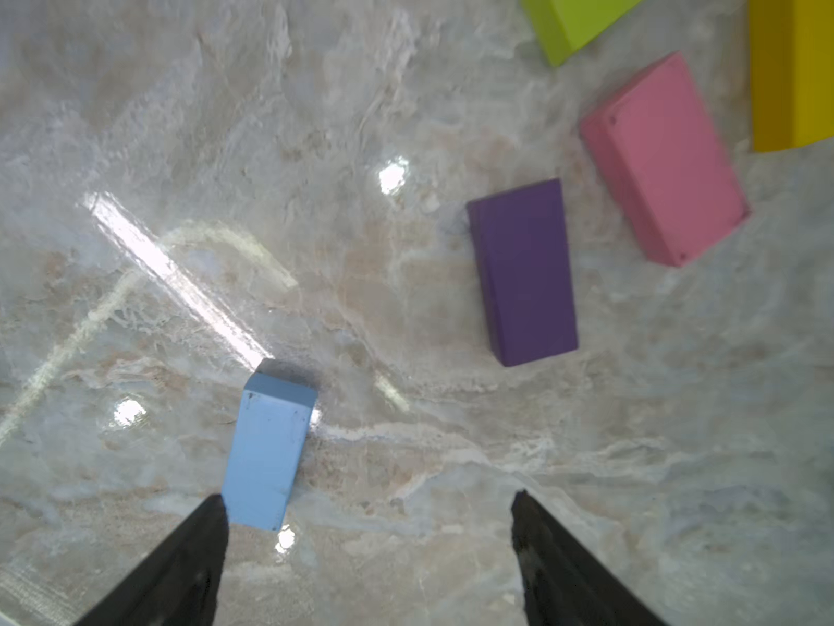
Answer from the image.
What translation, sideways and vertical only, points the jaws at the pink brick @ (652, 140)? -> 9.5 cm to the right / 8.4 cm up
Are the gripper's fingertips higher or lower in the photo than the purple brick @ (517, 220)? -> lower
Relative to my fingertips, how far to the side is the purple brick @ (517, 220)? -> 5.0 cm to the right
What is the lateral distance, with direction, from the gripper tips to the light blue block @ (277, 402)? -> 4.0 cm to the left
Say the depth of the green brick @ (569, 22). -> 11.0 cm
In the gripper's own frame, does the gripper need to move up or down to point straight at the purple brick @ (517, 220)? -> up
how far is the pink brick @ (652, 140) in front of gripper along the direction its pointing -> 7.1 cm
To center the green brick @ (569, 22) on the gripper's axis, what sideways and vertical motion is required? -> 6.0 cm to the right / 11.5 cm up
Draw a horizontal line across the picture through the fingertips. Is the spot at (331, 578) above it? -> no
